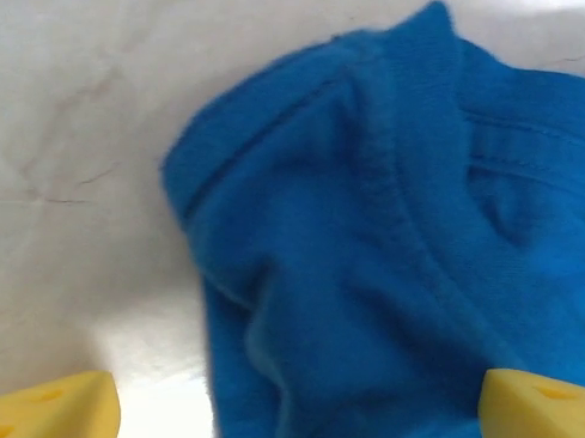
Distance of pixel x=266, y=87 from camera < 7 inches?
Yep.

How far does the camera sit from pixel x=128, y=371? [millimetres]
98 millimetres.

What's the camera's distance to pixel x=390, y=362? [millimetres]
93 millimetres.

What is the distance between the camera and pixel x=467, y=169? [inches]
3.9 inches.

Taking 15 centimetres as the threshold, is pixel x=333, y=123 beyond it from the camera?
Nope.

